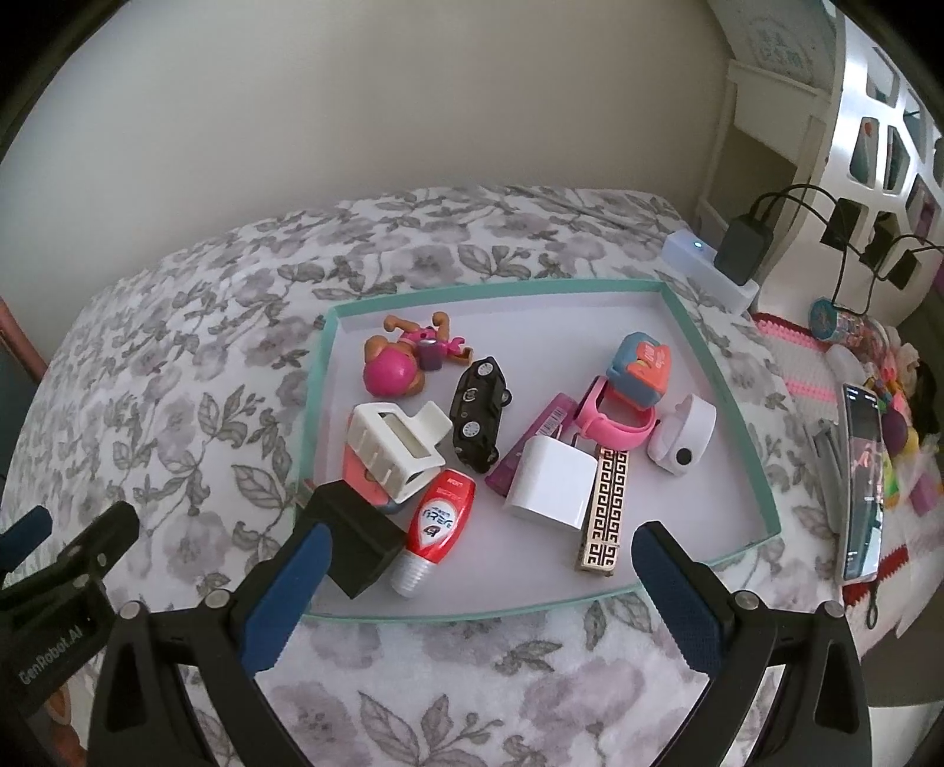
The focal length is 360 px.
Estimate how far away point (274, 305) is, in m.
0.328
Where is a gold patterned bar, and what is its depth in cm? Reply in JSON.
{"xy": [597, 552], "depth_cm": 18.4}
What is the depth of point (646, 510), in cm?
20.9
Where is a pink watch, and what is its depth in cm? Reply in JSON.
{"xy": [595, 427], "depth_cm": 20.6}
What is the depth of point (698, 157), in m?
0.400
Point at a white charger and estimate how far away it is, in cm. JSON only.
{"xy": [552, 485], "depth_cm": 18.7}
